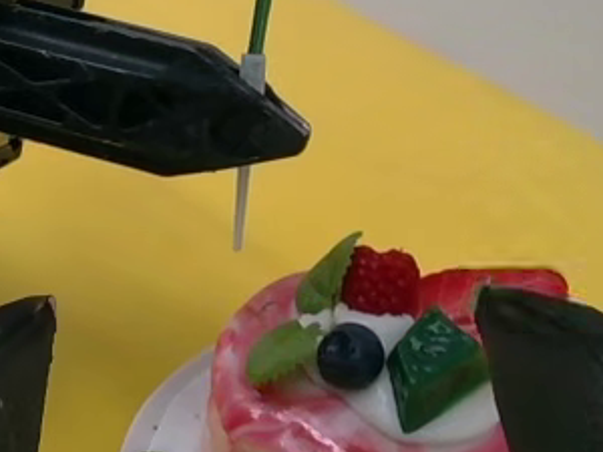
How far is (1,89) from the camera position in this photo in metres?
0.16

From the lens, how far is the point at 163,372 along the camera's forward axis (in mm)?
256

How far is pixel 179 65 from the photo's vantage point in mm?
158

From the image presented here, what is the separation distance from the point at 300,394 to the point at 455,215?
191mm

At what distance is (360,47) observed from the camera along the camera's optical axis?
455 millimetres

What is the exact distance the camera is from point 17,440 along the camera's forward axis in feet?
0.27

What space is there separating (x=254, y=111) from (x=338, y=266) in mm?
46

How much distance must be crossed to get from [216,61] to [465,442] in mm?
95

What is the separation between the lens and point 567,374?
83 mm

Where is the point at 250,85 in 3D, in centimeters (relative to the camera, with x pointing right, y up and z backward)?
(-1.1, 2.9, -16.4)

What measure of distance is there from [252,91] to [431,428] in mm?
80

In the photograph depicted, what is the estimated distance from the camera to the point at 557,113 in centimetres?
45.9

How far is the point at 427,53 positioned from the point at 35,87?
0.34 metres

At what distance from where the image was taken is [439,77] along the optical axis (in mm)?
441

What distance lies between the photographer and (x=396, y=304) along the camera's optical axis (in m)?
0.18

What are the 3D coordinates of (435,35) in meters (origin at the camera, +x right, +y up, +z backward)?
(0.084, 0.121, -0.512)

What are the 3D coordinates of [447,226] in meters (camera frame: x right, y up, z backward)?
(0.061, 0.000, -0.342)
